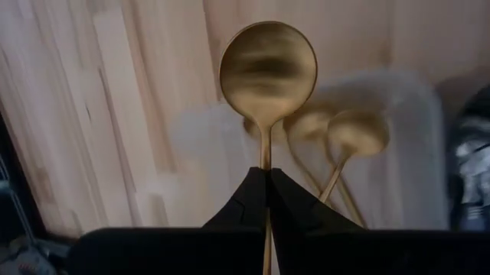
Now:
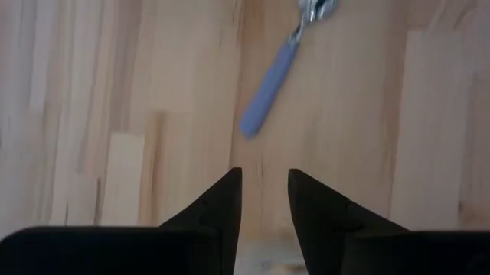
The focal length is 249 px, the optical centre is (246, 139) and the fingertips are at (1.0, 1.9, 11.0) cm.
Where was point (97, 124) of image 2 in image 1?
[78, 13]
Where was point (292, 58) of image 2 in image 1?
out of view
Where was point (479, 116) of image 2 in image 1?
out of view
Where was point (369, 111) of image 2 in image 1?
out of view
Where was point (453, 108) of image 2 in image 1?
out of view
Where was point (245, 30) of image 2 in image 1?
out of view
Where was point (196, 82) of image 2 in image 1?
out of view
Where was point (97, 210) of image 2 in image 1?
[107, 95]
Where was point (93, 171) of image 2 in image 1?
[91, 63]
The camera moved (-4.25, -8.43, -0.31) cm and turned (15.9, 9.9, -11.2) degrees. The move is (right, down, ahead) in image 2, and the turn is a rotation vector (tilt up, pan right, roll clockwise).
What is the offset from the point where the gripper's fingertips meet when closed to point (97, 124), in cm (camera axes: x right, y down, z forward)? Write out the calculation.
Match in image 1: (78, 13)
Lens distortion: small
With the camera's turn undone = (78, 13) rotated by (-15.9, -9.9, 11.2) degrees = (55, 47)
Shift in y = 47 - 124 = -77 px
Pixels from centre = 47 - 139 = -92 px
Depth = (focal length · move down - pixels from centre · move ahead) / shift = (249 · (-8.43) - (-92) · (-0.31)) / (-77) = (-2099.07 - 28.52) / (-77) = -2127.59 / (-77) = 27.6 cm
Right of the camera ≈ -16.7 cm
Down from the camera ≈ -1.8 cm
Offset = (right, down, depth) - fingertips = (-16.7, -1.8, 27.6) - (1.0, 1.9, 11.0) = (-17.7, -3.7, 16.6) cm
Would closing now pinch that exact spot? no
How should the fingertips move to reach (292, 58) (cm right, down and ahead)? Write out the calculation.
Match in image 1: out of view, so can't triangulate
Depth by eye ≈ 22.5 cm
Right of the camera = (x - centre x) · depth / focal length = (292 - 246) · 22.5 / 249 = 4.2 cm
Down from the camera = (y - centre y) · depth / focal length = (58 - 139) · 22.5 / 249 = -7.3 cm
Offset = (right, down, depth) - fingertips = (4.2, -7.3, 22.5) - (1.0, 1.9, 11.0) = (3.2, -9.2, 11.5) cm
Would closing now pinch that exact spot? no
